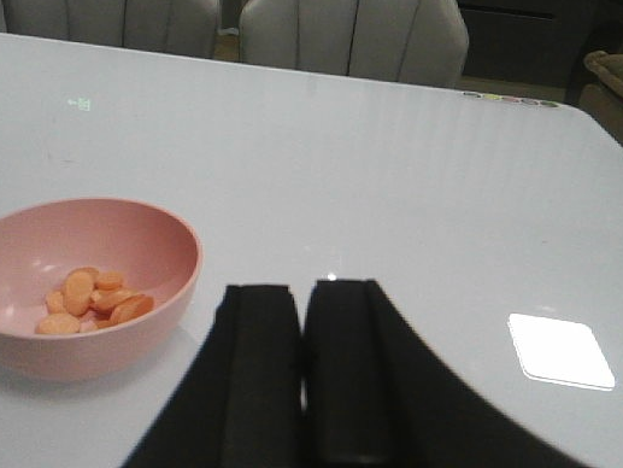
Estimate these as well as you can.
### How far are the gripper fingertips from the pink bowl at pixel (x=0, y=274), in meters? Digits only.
0.289

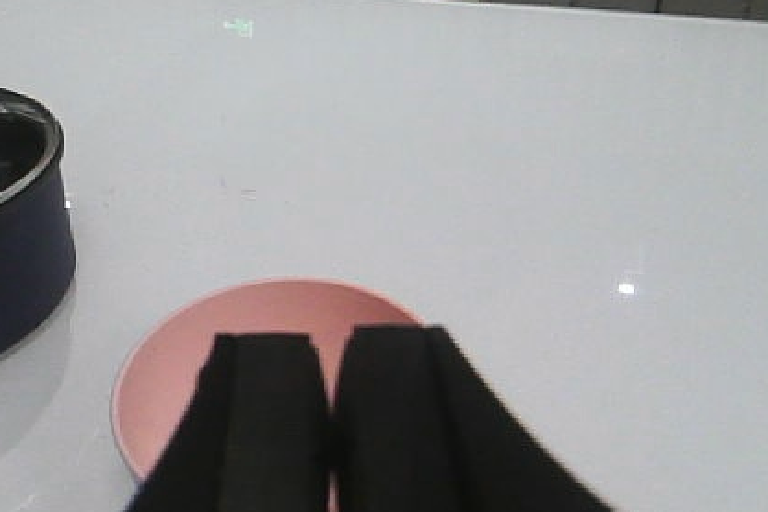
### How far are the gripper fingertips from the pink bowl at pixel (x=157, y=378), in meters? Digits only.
0.277

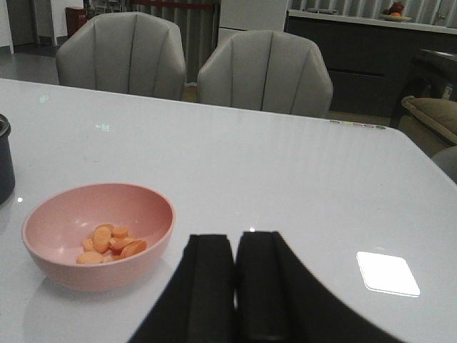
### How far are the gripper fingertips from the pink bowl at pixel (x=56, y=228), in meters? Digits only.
0.289

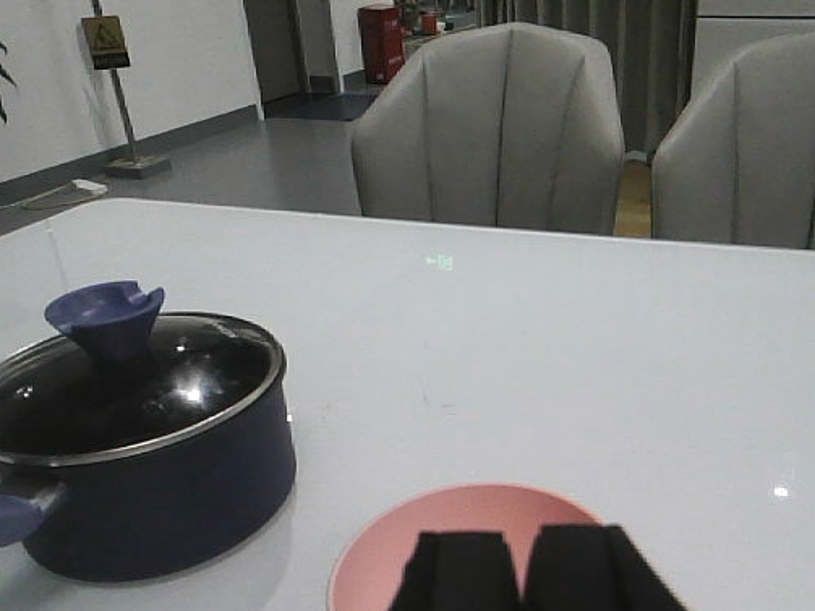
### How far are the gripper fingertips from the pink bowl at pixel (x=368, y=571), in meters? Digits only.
0.277

